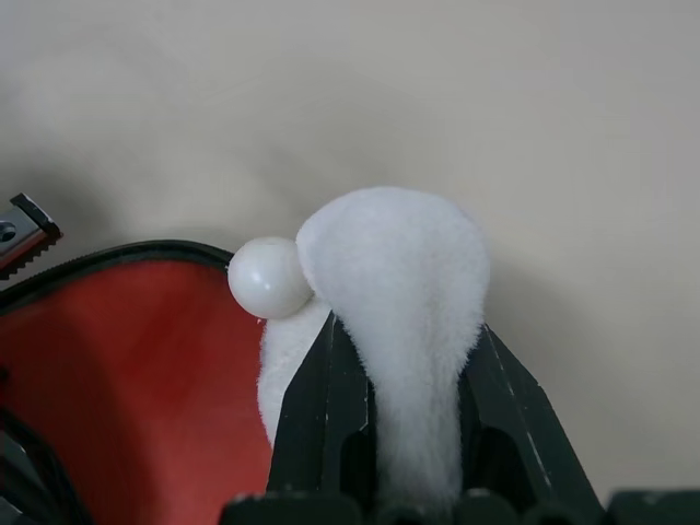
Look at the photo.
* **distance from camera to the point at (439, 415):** 6.4 centimeters.
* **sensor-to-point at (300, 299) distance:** 9.9 centimeters.
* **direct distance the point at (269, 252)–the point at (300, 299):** 1.3 centimeters.
